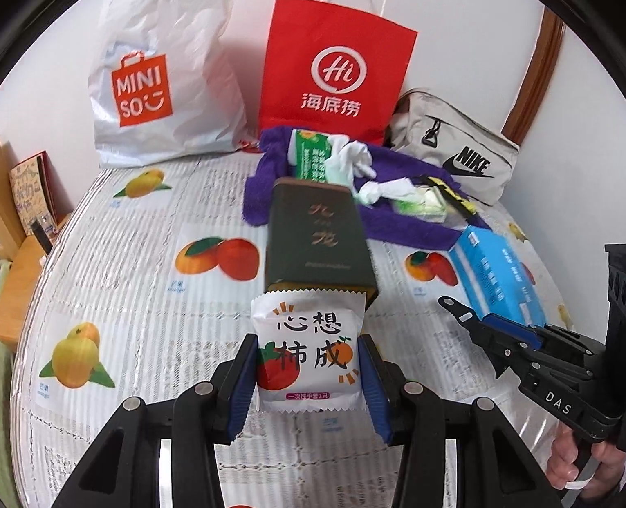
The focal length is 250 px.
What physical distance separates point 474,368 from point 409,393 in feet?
0.66

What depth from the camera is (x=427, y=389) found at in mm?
71

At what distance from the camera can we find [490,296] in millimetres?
228

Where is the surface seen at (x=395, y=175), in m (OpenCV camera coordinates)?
(0.145, -0.142, 0.416)

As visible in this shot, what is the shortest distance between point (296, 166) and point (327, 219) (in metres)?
0.15

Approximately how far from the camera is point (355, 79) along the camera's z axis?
0.33 meters

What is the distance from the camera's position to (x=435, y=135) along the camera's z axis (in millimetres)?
412

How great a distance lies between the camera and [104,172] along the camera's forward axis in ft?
0.95

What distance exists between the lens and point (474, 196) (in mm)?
477

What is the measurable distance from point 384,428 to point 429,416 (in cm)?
1.6

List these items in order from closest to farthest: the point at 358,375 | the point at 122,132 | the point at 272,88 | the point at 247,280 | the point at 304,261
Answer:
the point at 358,375, the point at 304,261, the point at 247,280, the point at 122,132, the point at 272,88

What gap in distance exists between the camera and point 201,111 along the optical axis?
27.0cm

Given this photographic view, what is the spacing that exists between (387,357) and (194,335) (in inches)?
6.39

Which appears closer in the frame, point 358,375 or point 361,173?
point 358,375

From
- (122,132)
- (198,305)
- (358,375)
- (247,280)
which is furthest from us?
(122,132)

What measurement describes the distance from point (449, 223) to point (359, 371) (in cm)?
28.9

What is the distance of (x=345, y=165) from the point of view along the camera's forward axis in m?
0.30

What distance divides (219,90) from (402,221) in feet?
0.96

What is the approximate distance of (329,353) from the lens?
10.6 cm

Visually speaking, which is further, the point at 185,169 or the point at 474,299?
the point at 185,169

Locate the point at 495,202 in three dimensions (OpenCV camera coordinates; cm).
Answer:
(45.1, -13.8, 49.4)

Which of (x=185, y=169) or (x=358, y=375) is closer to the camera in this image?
(x=358, y=375)

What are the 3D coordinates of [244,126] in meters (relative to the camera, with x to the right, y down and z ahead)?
(-0.114, -0.218, 0.375)
